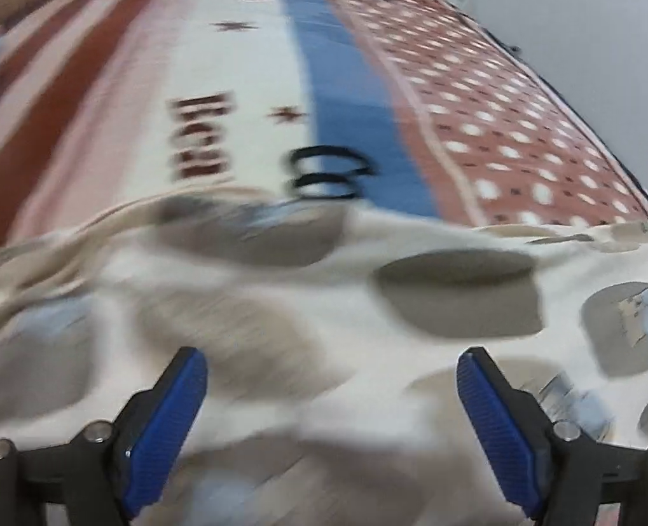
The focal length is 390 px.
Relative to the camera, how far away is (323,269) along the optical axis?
19.8 centimetres

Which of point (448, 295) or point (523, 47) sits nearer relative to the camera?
point (448, 295)

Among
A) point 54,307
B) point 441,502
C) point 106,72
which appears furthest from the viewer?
point 106,72

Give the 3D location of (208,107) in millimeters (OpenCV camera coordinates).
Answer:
(-101, -133, 307)

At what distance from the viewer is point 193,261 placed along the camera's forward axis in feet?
0.628

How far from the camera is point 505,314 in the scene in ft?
0.684

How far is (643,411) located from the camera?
157 millimetres

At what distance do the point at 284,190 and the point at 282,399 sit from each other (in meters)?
0.142

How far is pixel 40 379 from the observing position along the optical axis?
136 millimetres

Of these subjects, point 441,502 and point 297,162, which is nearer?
point 441,502

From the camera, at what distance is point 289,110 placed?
31.6 centimetres

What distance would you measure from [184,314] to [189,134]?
166 millimetres

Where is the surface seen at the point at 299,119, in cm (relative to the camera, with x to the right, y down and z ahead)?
(-2.1, -11.9, 31.0)

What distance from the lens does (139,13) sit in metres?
0.443

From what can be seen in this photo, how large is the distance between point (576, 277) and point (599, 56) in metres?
1.847

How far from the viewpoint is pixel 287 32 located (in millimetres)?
429

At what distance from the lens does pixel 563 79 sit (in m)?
1.587

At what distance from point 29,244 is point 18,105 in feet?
0.768

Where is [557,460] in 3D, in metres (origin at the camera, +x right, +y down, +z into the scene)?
(0.048, 0.042, 0.063)

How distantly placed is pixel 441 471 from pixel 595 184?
0.339m

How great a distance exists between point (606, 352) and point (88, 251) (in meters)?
0.317

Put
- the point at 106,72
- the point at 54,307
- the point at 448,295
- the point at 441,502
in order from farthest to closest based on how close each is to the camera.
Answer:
1. the point at 106,72
2. the point at 448,295
3. the point at 54,307
4. the point at 441,502
